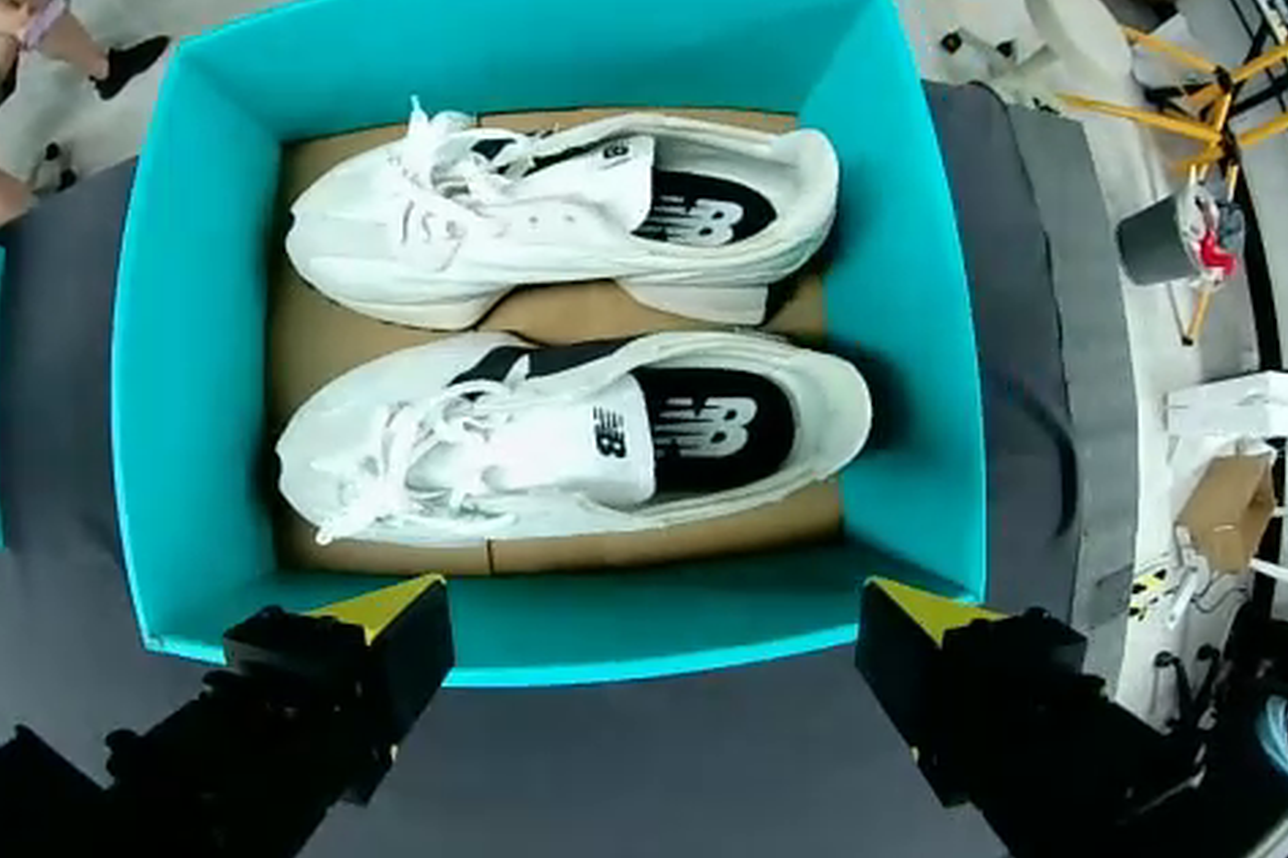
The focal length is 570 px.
### From the camera's view, the space between the insole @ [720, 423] and the shoe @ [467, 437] lies on which side of the shoe, right or left?
right

### Once the image is turned upside down by a half-turn rotation, is the shoe on the right or left of the insole?
right

